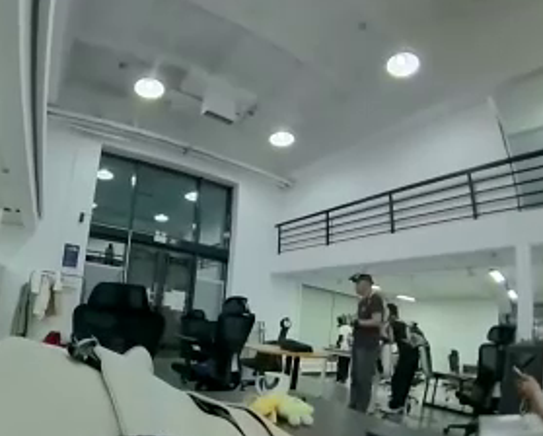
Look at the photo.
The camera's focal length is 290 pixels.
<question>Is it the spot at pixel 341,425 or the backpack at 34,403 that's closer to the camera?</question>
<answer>the backpack at 34,403</answer>
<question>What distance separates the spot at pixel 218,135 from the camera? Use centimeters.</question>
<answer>724.2 centimeters</answer>
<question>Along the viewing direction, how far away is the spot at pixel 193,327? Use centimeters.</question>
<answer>446.9 centimeters</answer>
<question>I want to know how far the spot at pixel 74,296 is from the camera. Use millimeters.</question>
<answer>4340 millimeters</answer>
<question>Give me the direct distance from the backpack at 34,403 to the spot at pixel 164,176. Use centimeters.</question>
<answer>703.9 centimeters</answer>
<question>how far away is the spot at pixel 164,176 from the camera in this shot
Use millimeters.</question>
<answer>6708 millimeters</answer>
